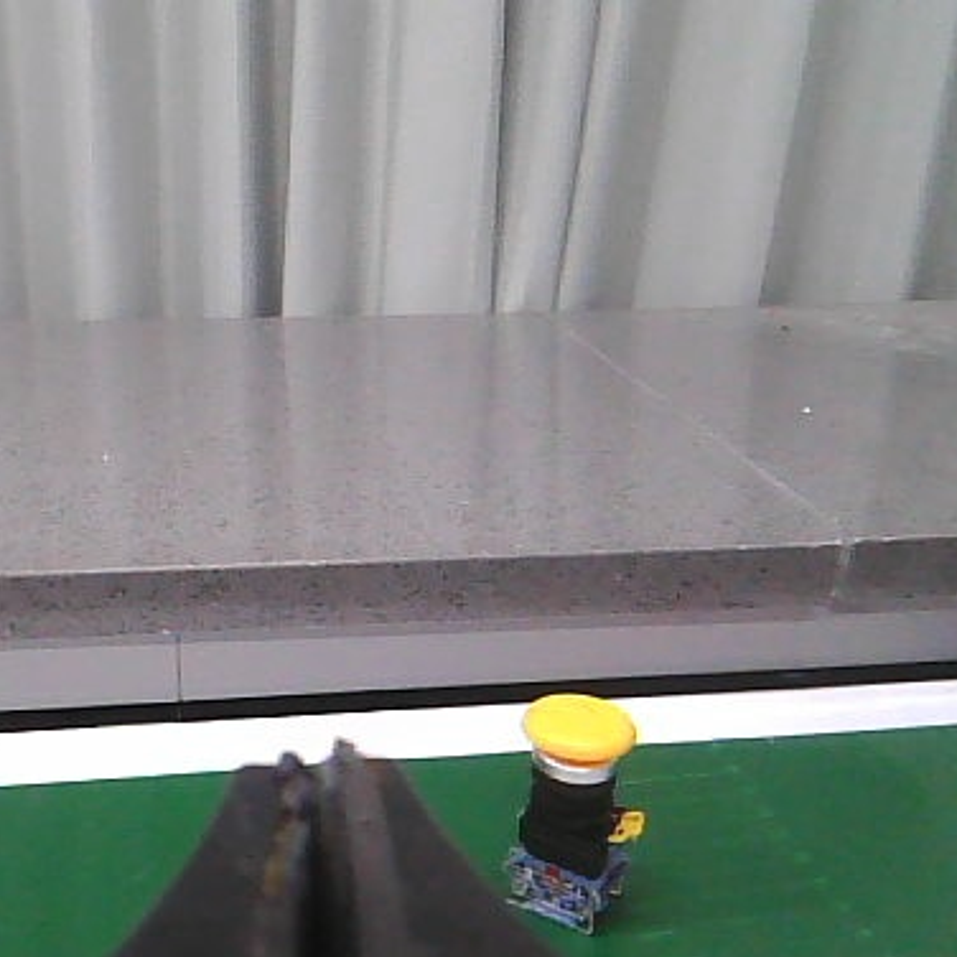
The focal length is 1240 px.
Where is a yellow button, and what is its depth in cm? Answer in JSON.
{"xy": [586, 731], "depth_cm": 42.4}
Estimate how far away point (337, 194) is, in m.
1.23
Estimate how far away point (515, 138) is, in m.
1.22
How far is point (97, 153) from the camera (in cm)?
118.1
